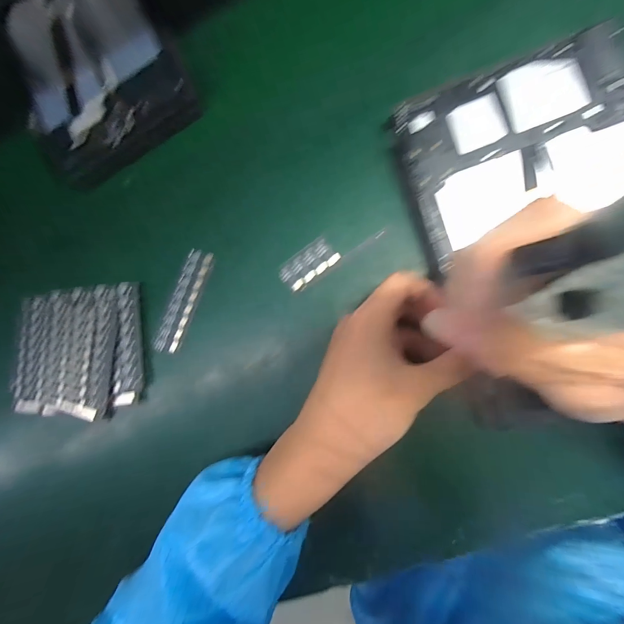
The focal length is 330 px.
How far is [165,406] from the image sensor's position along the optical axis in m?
0.34

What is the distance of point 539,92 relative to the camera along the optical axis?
0.23 m

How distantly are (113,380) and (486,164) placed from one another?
0.36 metres

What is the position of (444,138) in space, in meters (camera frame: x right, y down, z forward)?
(0.096, -0.125, 0.240)

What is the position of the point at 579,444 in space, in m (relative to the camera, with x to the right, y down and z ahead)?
(0.224, 0.111, 0.277)

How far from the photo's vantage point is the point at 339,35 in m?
0.42

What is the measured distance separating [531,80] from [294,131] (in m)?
0.27

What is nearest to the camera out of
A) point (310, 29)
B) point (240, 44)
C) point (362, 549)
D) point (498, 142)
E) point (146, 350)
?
point (498, 142)

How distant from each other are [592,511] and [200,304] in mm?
370

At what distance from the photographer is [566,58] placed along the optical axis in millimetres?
224

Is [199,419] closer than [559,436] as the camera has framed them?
No

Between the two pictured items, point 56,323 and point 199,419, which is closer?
point 56,323

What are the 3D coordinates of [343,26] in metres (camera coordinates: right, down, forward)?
(0.039, -0.358, 0.415)

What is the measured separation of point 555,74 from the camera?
225 millimetres

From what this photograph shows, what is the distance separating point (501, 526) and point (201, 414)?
1.049ft

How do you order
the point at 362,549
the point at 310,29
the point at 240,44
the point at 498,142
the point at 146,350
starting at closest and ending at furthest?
the point at 498,142
the point at 362,549
the point at 146,350
the point at 240,44
the point at 310,29

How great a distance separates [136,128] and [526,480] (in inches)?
18.40

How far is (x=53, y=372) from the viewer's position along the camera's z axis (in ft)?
1.05

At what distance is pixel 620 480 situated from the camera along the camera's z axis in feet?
0.84

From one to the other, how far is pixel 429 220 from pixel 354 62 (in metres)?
0.32

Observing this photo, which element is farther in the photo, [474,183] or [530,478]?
[530,478]

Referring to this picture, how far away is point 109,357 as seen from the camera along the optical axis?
30.8cm

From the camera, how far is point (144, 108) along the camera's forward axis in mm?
293
